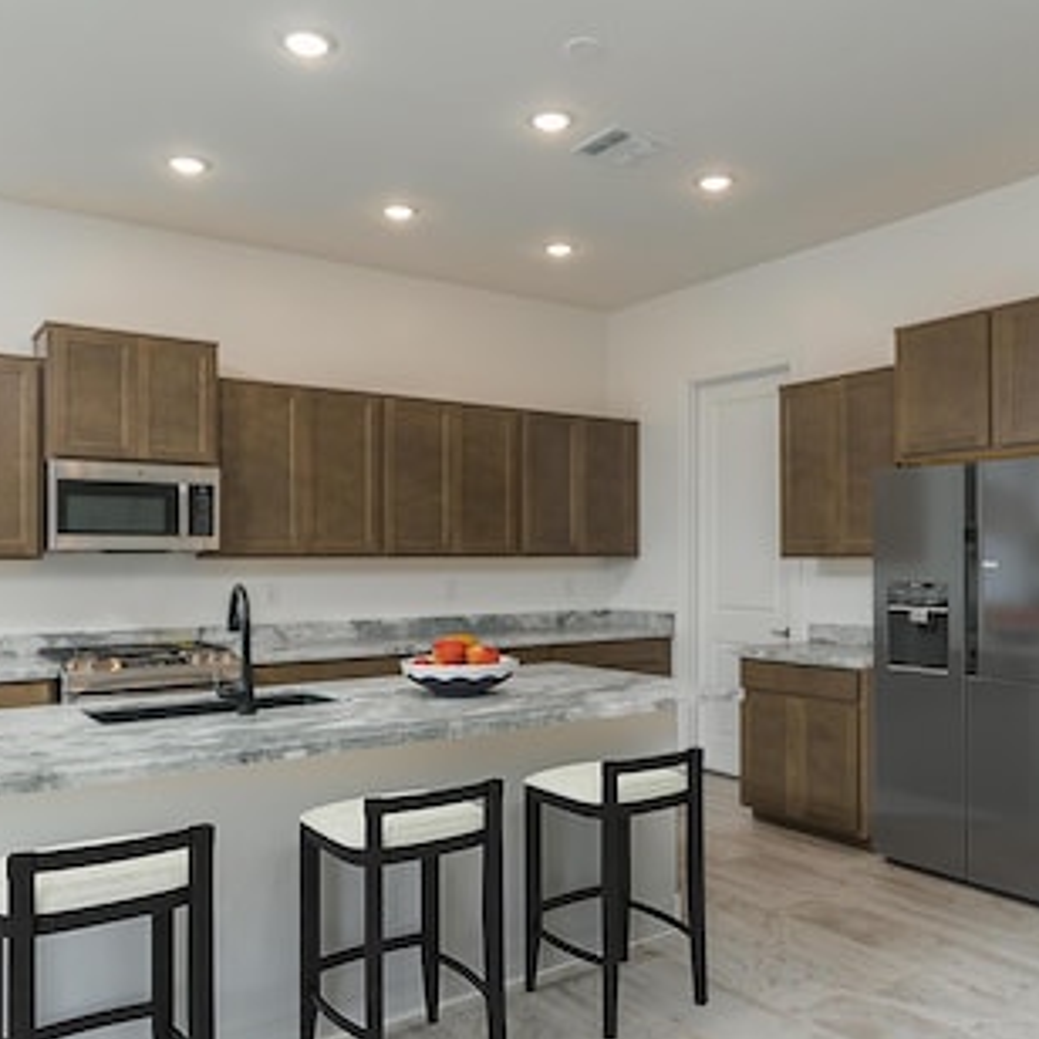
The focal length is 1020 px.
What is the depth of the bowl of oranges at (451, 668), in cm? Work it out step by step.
Endpoints: (400, 666), (517, 666)
Physical span ≈ 34.9 cm
Span in pixels = 517 - 400 = 117 px
Distance = focal length * physical span / span in pixels = 1020 * 34.9 / 117 = 304.3 cm
